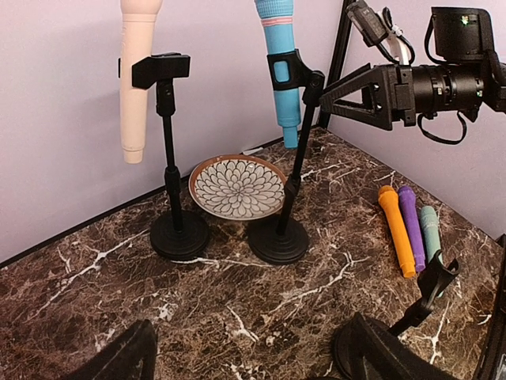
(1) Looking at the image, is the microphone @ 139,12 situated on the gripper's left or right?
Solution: left
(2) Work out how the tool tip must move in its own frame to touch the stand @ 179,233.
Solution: left by 12.1 cm; down by 16.7 cm; forward by 33.0 cm
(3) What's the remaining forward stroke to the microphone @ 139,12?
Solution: around 19.8 cm
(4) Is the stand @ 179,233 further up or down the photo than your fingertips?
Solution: up
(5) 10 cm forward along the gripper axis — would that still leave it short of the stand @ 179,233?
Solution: yes
